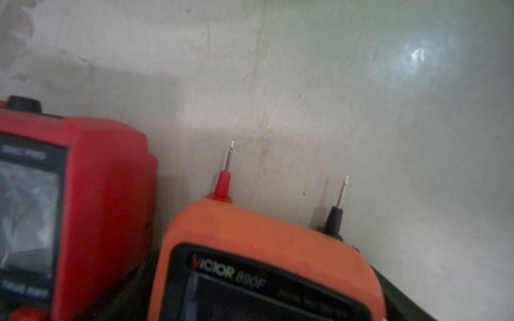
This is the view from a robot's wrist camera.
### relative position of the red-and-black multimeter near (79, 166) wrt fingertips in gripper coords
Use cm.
To bring the fingertips to the red-and-black multimeter near (79, 166), the gripper must move 6.1 cm left, 5.8 cm up and 0.8 cm back.

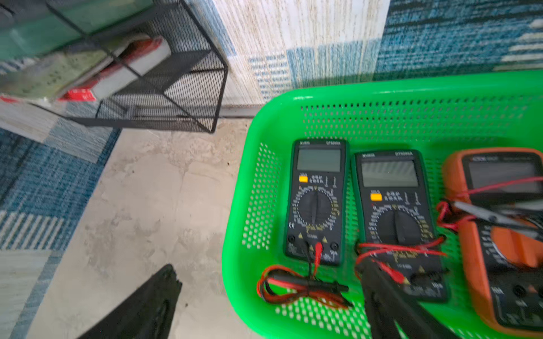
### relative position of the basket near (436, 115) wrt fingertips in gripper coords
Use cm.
To bring the fingertips to the basket near (436, 115), the gripper must move 20.6 cm right, 3.7 cm up and 17.6 cm forward.

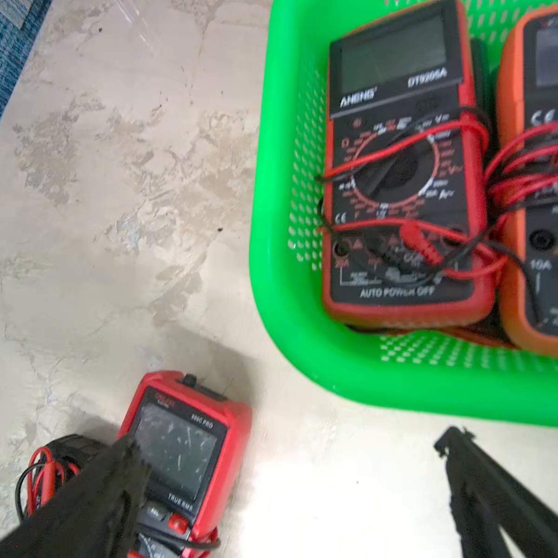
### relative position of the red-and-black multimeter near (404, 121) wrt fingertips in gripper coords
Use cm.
To bring the fingertips to the red-and-black multimeter near (404, 121), the gripper must move 6.4 cm right, 8.2 cm up and 13.9 cm forward.

